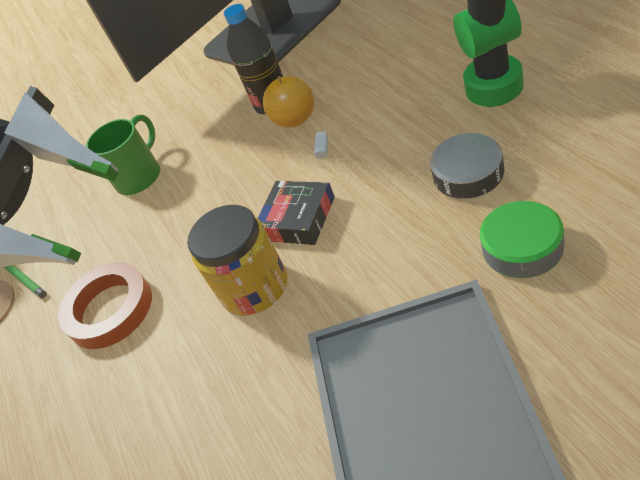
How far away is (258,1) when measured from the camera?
43.90 inches

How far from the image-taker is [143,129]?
1101mm

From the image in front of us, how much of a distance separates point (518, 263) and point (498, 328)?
0.234 feet

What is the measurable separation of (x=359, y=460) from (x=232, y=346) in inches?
8.16

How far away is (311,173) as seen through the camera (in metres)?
0.915

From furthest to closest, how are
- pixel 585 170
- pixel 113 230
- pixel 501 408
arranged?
1. pixel 113 230
2. pixel 585 170
3. pixel 501 408

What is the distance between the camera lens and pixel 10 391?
816 mm

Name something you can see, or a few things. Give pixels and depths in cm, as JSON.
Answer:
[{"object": "mug", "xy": [128, 155], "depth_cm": 95.3}, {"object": "jar", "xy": [237, 259], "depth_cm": 71.6}]

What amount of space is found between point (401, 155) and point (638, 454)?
0.459 m

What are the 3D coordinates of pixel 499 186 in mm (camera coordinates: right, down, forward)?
(212, -63, 805)

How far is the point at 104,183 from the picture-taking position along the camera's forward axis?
40.77 inches

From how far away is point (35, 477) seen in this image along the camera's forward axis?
726mm

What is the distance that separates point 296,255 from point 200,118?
14.31 inches

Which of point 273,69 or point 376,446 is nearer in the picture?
point 376,446

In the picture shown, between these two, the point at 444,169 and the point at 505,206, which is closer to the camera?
the point at 505,206

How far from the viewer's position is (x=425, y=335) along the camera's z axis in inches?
27.50

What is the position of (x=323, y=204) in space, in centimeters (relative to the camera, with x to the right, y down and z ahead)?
(0.4, -4.4, 84.1)

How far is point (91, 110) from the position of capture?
118.7cm
